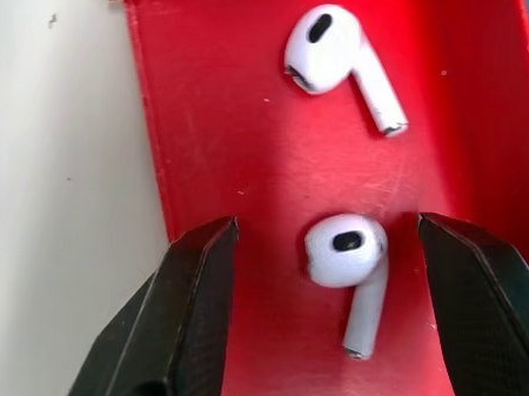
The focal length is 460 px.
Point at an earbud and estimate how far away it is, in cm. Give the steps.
Position in the image: (330, 47)
Edge pixels: (313, 93), (377, 59)
Span in pixels = sqrt((377 - 313)^2 + (93 - 59)^2) = 72 px
Real span: about 1.7 cm
Depth = focal length * real span / span in pixels = 460 * 1.7 / 72 = 10.9 cm
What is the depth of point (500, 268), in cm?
7.2
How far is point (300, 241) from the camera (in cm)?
10.9
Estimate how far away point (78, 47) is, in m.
0.113
